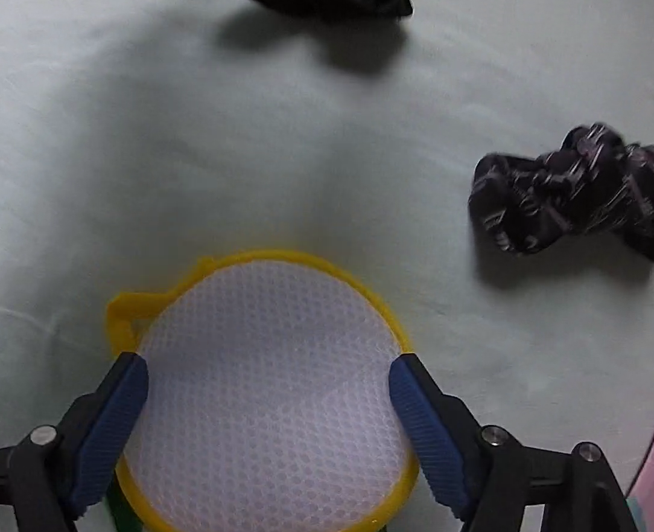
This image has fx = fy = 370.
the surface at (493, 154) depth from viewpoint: 12.5 centimeters
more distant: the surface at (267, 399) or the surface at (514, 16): The surface at (514, 16)
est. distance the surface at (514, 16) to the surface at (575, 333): 15.3 centimeters
